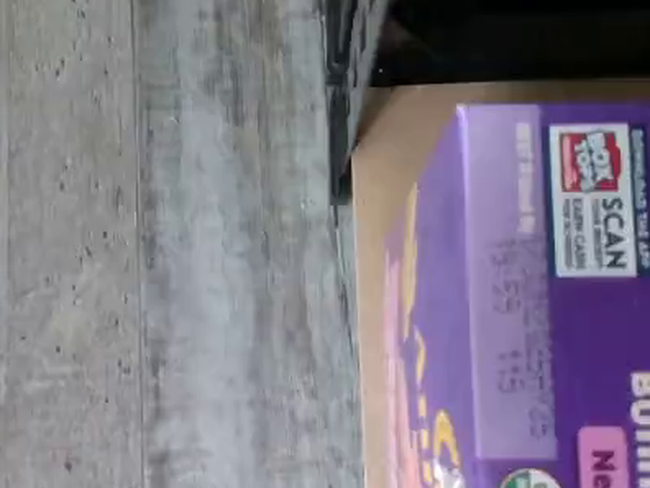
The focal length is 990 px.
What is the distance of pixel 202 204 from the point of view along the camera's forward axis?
436 mm

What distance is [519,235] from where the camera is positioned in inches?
6.28

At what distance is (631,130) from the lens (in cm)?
16.1

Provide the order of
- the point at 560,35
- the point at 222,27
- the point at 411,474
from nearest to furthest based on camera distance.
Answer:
1. the point at 411,474
2. the point at 560,35
3. the point at 222,27

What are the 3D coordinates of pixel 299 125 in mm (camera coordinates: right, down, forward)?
(-11, -53, 443)

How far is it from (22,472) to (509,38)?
10.40 inches

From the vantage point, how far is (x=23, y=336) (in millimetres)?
424

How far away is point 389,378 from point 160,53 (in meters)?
0.217

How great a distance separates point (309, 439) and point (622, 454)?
27.9cm

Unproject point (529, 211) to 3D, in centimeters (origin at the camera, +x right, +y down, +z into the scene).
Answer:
(3.3, -0.5, 16.0)

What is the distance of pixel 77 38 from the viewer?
444 mm

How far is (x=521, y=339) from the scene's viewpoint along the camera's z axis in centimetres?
15.7

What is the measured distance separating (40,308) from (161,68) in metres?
0.119

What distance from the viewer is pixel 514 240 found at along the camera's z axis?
0.159 meters

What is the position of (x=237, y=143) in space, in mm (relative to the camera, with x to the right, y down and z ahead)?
(-39, -45, 440)

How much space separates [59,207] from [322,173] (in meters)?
0.117

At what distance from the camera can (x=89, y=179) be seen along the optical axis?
1.426 ft

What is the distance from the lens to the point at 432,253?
0.652 ft

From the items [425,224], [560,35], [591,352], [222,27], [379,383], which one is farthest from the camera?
[222,27]

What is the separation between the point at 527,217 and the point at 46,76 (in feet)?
1.081

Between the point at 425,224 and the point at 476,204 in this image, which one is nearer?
the point at 476,204

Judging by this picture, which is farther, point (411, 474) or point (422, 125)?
point (422, 125)

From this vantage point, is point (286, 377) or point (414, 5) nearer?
point (414, 5)
